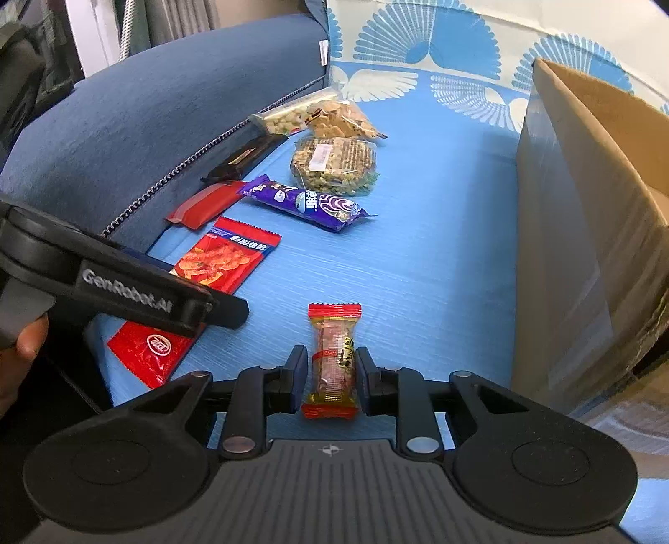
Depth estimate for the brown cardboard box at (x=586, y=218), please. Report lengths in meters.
0.09

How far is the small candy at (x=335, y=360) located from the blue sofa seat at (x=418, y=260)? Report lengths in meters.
0.11

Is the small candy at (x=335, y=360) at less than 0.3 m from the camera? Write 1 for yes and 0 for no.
1

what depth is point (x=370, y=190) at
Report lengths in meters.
0.27

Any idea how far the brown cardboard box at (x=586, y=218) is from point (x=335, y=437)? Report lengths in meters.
0.15

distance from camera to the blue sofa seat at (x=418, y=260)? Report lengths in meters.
0.22

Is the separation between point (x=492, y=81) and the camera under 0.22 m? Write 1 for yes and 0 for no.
0

